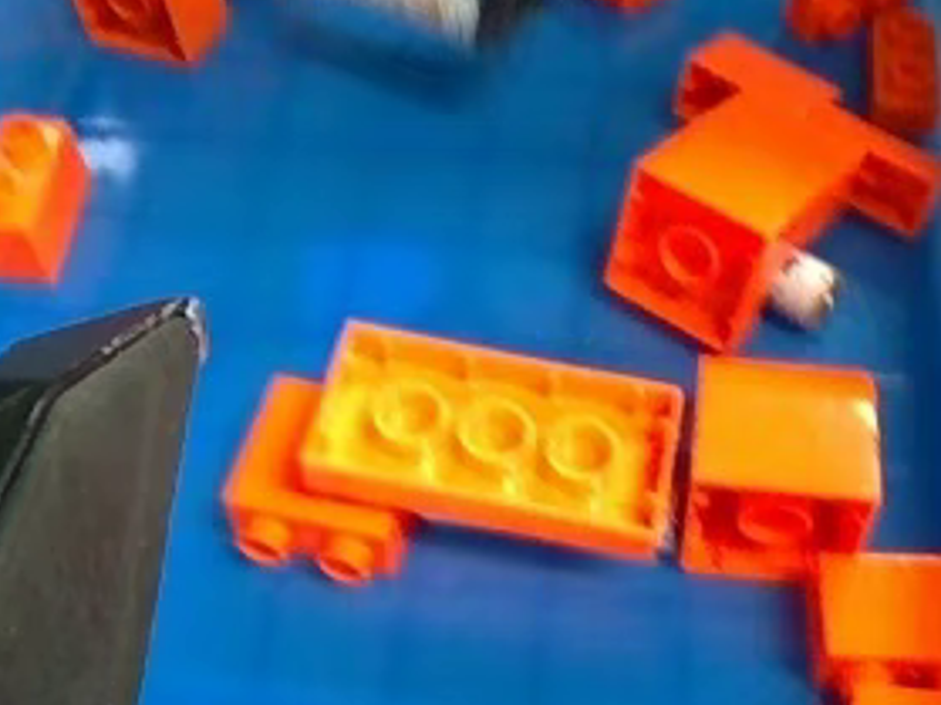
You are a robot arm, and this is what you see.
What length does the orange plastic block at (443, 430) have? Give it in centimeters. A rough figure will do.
6 cm
